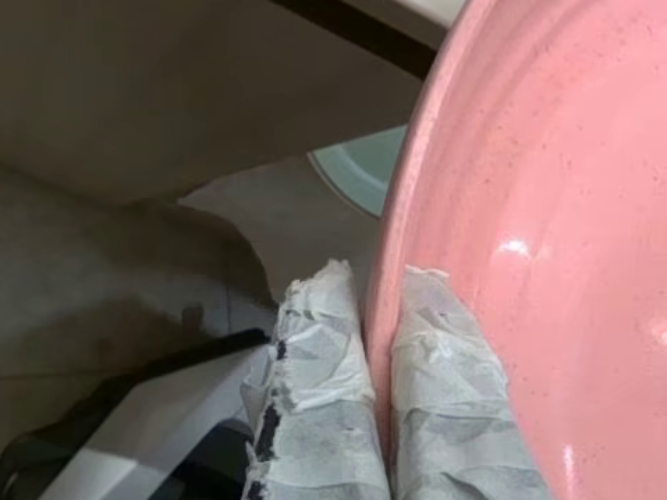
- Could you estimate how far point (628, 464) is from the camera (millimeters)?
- 162 mm
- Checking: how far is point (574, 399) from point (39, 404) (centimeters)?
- 96.3 cm
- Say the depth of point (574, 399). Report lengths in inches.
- 6.3 in
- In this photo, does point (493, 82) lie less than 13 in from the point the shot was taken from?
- yes
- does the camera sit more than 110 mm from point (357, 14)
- yes
